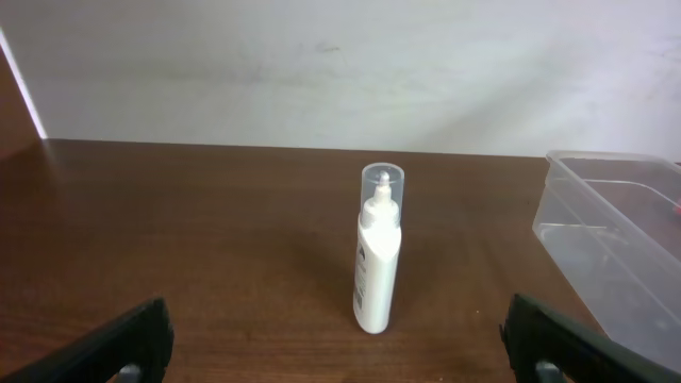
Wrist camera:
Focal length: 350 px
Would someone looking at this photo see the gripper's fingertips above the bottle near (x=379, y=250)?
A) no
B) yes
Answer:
A) no
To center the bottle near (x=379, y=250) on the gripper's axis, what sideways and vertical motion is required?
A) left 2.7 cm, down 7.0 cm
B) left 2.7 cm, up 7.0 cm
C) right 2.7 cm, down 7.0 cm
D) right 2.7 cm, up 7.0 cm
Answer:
C) right 2.7 cm, down 7.0 cm
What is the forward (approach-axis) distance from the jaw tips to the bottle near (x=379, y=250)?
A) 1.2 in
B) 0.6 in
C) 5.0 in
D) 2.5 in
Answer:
C) 5.0 in
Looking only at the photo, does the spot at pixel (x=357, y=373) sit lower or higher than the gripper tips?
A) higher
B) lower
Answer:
B) lower
